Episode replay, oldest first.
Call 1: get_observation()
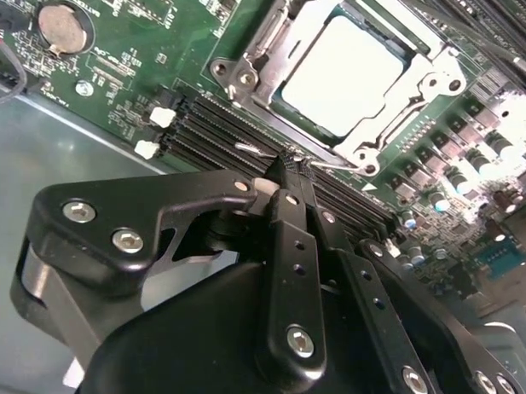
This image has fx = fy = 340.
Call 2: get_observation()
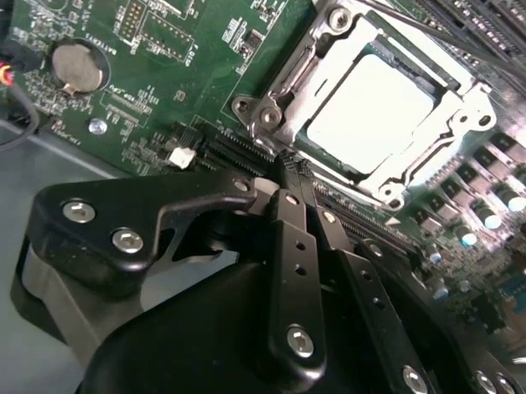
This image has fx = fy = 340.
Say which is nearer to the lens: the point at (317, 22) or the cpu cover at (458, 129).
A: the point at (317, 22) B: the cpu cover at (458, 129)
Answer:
A
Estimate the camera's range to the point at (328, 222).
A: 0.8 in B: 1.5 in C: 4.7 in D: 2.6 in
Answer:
C
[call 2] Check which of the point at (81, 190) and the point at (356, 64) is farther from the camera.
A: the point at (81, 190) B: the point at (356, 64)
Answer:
B
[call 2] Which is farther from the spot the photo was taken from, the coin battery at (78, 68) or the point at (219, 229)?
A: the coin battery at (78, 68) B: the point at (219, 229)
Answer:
A
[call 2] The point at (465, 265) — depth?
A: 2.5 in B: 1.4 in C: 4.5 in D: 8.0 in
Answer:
D
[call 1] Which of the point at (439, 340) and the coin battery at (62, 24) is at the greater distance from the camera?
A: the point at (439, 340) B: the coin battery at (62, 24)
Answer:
B
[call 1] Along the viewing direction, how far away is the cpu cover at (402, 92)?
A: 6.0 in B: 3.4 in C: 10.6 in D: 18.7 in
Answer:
A
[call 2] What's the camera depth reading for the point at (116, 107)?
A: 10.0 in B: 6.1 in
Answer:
B
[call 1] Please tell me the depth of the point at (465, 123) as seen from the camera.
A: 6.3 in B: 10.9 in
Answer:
A
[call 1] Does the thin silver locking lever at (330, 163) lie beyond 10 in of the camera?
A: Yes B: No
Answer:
B
